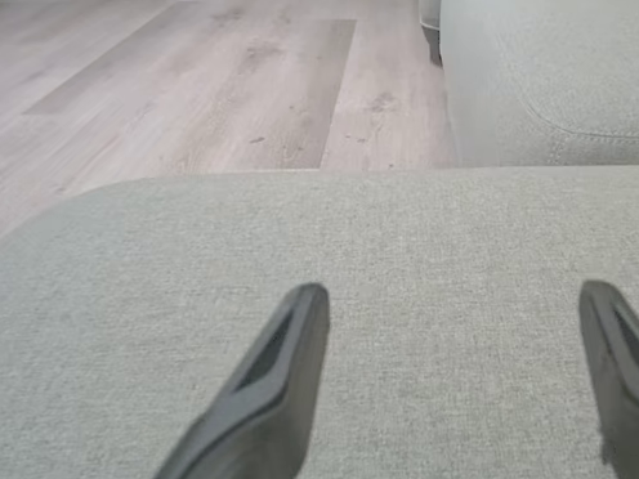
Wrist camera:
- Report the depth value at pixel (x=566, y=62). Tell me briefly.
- The estimated depth of pixel (x=566, y=62) from the camera is 0.65m.
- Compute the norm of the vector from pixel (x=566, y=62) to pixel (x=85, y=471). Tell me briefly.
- distance from pixel (x=566, y=62) to pixel (x=85, y=471) is roughly 0.61m
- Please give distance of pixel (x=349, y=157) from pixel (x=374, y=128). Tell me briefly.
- The direct distance between pixel (x=349, y=157) and pixel (x=374, y=128) works out to 0.16m.
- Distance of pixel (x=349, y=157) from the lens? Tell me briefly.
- The distance from the camera to pixel (x=349, y=157) is 1.29m.
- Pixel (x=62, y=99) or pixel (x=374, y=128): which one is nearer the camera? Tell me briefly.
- Of pixel (x=62, y=99) and pixel (x=374, y=128), the lower depth value goes to pixel (x=374, y=128).
